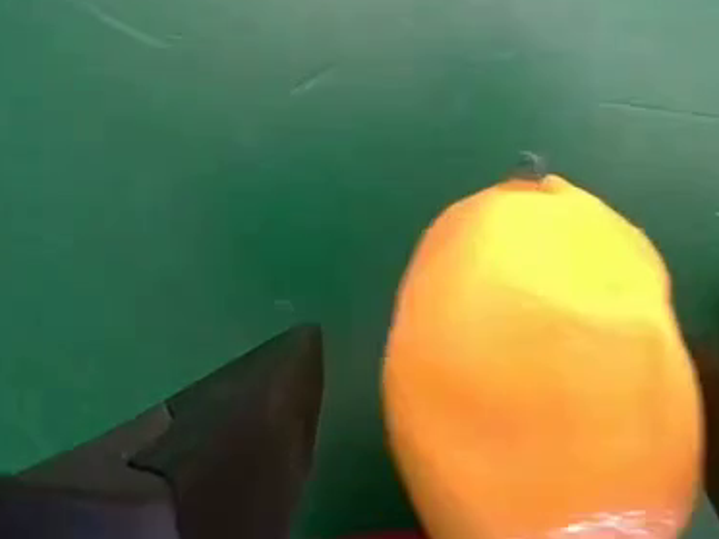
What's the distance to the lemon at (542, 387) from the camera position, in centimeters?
7.8 cm.
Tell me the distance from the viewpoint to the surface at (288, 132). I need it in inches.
4.7 in.
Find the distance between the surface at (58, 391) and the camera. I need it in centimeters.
14.3 cm.
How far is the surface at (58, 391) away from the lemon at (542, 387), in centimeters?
10.8 cm.
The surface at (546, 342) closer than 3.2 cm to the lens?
No.
